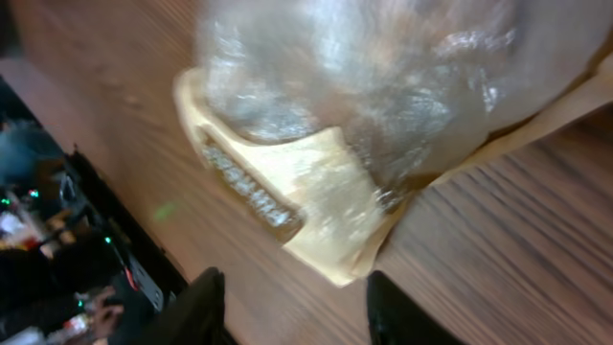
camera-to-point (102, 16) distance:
24.9 centimetres
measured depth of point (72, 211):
42.9 centimetres
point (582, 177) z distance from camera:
9.8 centimetres
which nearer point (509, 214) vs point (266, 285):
point (509, 214)
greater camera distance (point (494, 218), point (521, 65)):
point (494, 218)
